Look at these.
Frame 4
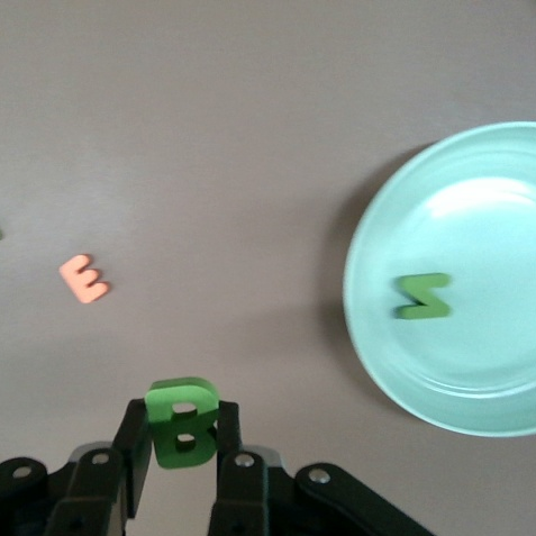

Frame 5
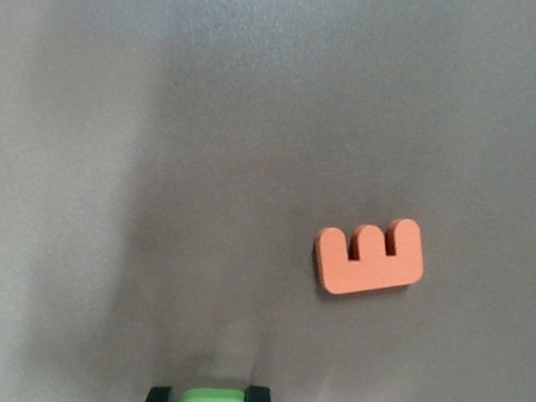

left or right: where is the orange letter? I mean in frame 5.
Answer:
right
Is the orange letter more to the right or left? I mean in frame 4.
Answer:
left
